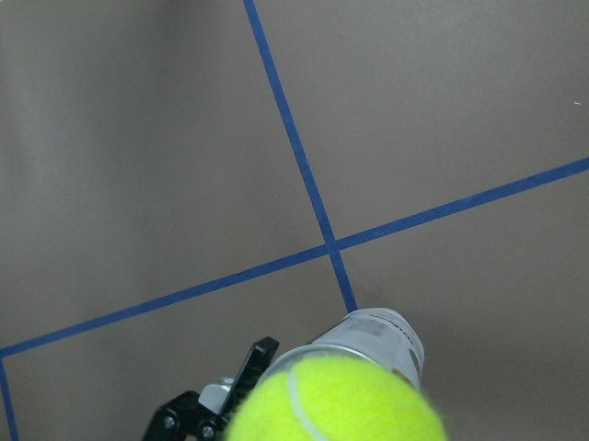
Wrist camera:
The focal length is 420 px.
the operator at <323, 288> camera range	can't see any operator
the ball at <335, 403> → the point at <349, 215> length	279 mm
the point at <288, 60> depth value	417 mm
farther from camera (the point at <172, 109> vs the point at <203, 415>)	the point at <172, 109>
